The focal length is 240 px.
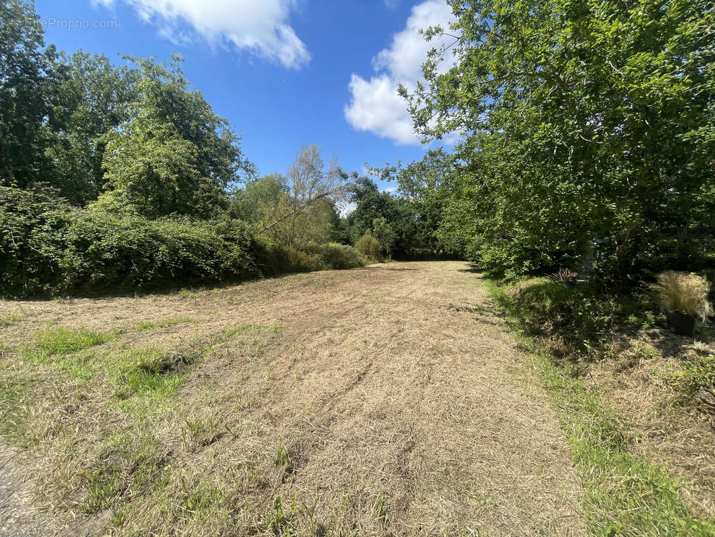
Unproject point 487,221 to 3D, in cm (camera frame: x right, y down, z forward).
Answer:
(333, -119, 620)

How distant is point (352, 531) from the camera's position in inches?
53.9

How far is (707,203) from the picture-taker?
465 cm

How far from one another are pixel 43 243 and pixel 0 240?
22.4 inches

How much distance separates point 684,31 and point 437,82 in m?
3.27

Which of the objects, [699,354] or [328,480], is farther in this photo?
[699,354]

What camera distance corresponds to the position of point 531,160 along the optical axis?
385 cm

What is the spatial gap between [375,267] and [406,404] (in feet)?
52.6

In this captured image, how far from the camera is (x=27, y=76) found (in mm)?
11531

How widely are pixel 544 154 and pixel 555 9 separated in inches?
76.2

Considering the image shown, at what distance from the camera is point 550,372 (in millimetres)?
3191

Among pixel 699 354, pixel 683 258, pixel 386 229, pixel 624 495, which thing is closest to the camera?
pixel 624 495

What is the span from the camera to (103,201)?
8883 mm

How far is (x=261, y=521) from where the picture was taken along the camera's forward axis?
1370mm

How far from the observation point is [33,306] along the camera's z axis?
4.51 metres

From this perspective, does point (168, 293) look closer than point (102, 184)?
Yes

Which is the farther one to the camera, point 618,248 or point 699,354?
point 618,248

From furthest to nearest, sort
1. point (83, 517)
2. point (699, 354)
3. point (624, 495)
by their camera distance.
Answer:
point (699, 354) > point (624, 495) > point (83, 517)

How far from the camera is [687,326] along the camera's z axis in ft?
11.1

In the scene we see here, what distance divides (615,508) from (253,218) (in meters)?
14.7

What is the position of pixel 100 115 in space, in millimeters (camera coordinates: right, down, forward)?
(-15820, -9409, 14930)

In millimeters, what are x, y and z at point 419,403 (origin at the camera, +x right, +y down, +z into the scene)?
(642, 1398, 2504)

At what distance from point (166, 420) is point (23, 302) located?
5.53m
